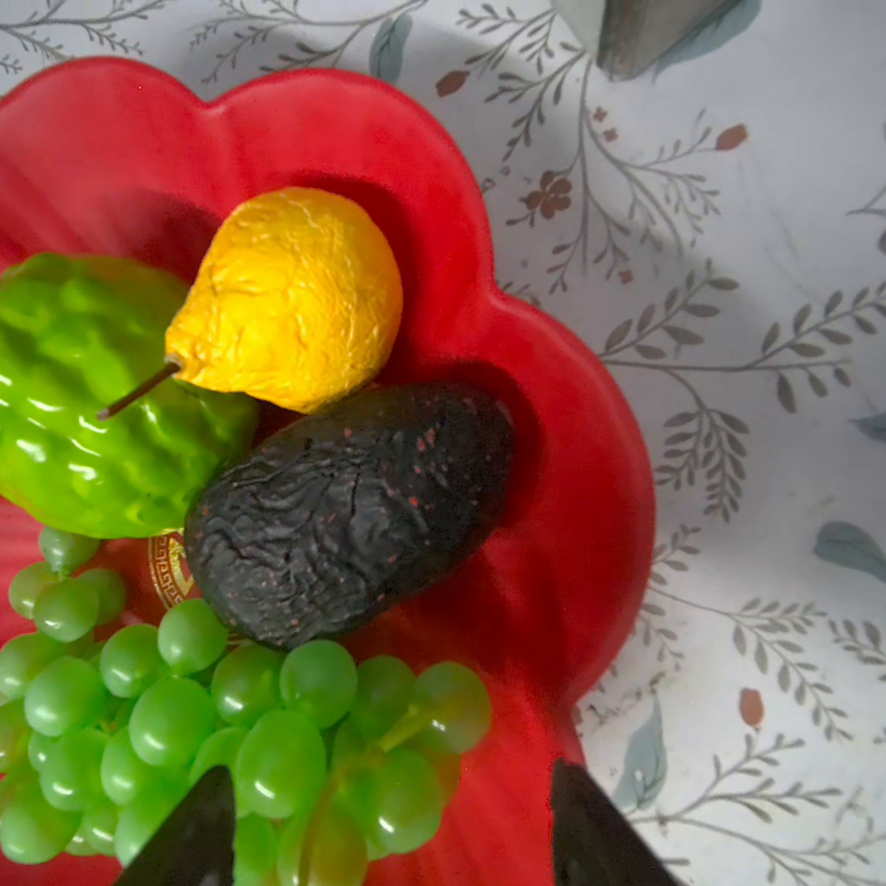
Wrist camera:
Would shoving the small yellow fruit at pixel <286, 323> leftward bring it closer to the middle of the picture? no
Looking at this photo directly, which side of the picture is the fruit bowl at pixel <99, 166> on, left or right? left
